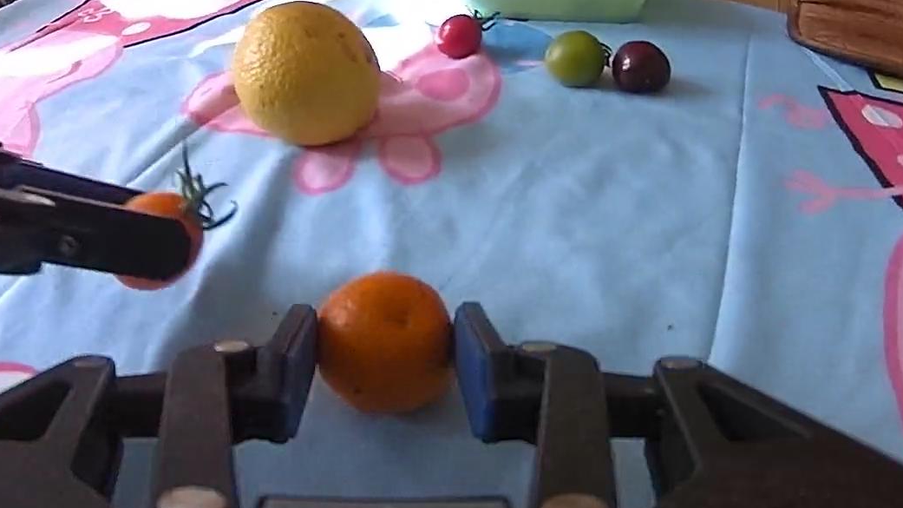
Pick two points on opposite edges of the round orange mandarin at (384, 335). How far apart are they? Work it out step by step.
Actual size ≈ 3.3 cm
Edges: (384, 271), (384, 414)
Apparent size = 414 − 271 = 143 px
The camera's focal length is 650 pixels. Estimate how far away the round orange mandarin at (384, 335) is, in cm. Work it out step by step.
Depth = focal length × actual size ÷ apparent size = 650 × 3.3 ÷ 143 = 15.0 cm
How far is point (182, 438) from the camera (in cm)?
6.9
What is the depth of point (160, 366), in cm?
18.5
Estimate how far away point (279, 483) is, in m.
0.150
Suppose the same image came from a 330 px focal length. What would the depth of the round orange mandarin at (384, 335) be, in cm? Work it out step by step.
Depth = focal length × actual size ÷ apparent size = 330 × 3.3 ÷ 143 = 7.6 cm
